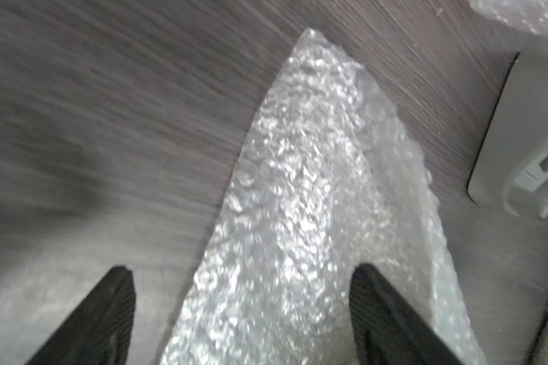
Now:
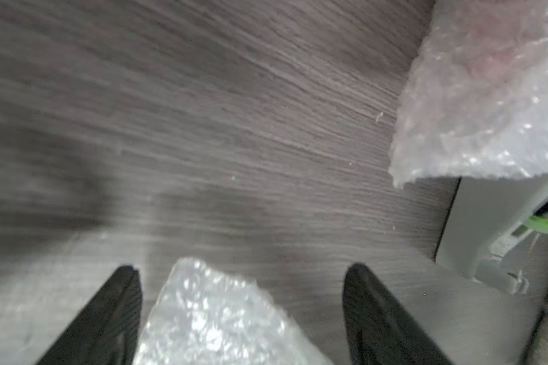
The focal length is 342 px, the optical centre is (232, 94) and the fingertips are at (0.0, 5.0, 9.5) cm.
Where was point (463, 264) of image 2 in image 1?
[496, 188]
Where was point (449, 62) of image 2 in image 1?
out of view
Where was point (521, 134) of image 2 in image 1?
out of view
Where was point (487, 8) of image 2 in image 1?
out of view
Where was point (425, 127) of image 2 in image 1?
out of view
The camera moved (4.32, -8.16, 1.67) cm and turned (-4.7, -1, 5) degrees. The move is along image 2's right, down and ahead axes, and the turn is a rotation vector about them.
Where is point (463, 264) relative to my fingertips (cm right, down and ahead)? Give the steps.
Match in image 1: (496, 188)
Lens distortion: small
With the camera's turn undone = (496, 188) rotated by (4.7, 1, -5) degrees = (507, 136)
Disparity in y = 136 − 264 = -128 px
Pixels from centre = 136 − 94 = 42 px
Depth = (focal length × move down − pixels from centre × move ahead) ÷ disparity = (342 × (-8.16) − 42 × 1.67) ÷ (-128) = (-2790.72 − 70.14) ÷ (-128) = -2860.86 ÷ (-128) = 22.4 cm
Right of the camera ≈ 15.1 cm
Down from the camera ≈ 10.4 cm
Offset = (right, down, depth) − fingertips = (15.1, 10.4, 22.4) − (0.0, 5.0, 9.5) = (15.1, 5.4, 12.9) cm
Is that point where the fingertips would close? no
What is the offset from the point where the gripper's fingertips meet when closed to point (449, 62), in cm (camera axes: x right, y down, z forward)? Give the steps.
Match in image 1: out of view, so can't triangulate
Depth ≈ 13.7 cm
Right of the camera = (x − centre x) × depth ÷ focal length = (449 − 232) × 13.7 ÷ 342 = 8.7 cm
Down from the camera = (y − centre y) × depth ÷ focal length = (62 − 94) × 13.7 ÷ 342 = -1.3 cm
Offset = (right, down, depth) − fingertips = (8.7, -1.3, 13.7) − (0.0, 5.0, 9.5) = (8.7, -6.3, 4.2) cm
Is that point where the fingertips would close? no
